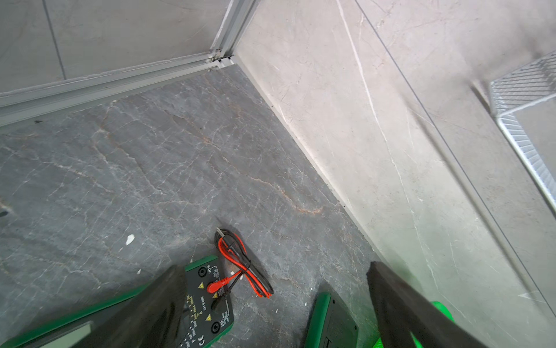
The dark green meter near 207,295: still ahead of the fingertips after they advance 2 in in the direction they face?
yes

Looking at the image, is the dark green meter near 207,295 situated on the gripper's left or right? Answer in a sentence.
Aligning the TCP with the dark green meter near 207,295 requires a shift to the left.

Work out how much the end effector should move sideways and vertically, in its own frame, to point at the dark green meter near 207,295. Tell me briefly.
Shift 3.1 in left and 5.2 in down.

